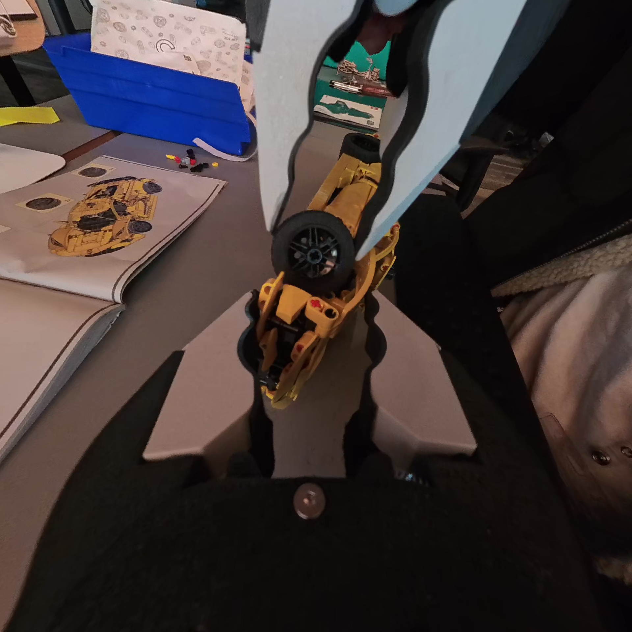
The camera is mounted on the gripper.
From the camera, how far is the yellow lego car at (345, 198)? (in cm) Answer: About 18.1cm
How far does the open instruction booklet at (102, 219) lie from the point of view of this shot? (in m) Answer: About 0.299m
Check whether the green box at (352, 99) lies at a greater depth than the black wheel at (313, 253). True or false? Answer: True
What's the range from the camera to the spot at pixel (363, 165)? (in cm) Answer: About 21.1cm
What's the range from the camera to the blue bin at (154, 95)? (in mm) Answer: About 404mm
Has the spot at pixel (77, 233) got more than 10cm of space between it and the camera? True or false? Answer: True
